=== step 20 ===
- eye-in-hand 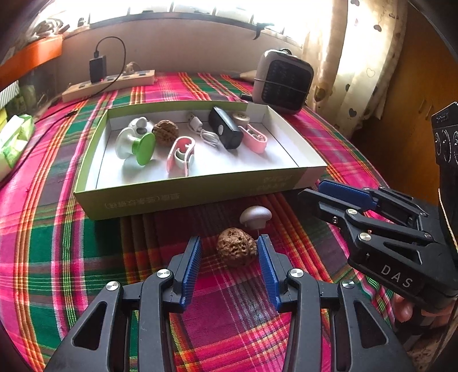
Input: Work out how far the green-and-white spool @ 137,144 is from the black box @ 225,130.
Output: About 10.4 cm.
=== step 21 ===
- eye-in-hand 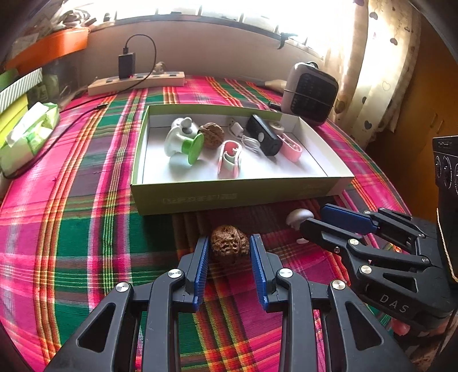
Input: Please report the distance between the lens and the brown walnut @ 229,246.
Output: About 10.7 cm.
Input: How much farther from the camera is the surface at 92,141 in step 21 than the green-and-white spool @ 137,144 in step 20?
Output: 3.5 cm.
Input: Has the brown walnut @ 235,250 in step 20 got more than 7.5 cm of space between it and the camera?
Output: Yep.
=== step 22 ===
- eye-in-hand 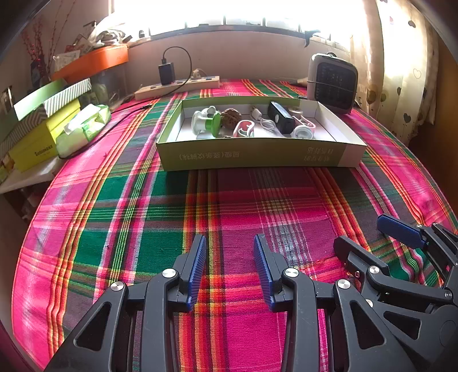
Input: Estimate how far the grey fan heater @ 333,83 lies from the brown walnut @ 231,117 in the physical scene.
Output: About 26.1 cm.
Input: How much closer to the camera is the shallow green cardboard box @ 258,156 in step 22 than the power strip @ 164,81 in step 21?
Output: 16.7 cm.
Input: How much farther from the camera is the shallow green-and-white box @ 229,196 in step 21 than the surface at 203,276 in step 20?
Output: 2.6 cm.
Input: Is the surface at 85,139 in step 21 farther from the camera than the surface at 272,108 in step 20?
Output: Nope.
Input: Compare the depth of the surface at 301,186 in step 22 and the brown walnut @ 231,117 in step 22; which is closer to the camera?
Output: The surface at 301,186 in step 22.
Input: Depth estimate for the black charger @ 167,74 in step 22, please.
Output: About 39.8 cm.
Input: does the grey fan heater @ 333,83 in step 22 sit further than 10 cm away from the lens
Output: Yep.
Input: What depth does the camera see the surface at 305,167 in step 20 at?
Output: About 16.0 cm.
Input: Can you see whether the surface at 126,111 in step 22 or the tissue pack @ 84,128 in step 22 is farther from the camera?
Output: The surface at 126,111 in step 22.
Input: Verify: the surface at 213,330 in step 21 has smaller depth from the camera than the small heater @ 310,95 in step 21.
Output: Yep.
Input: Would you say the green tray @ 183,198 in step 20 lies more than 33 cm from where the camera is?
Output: Nope.
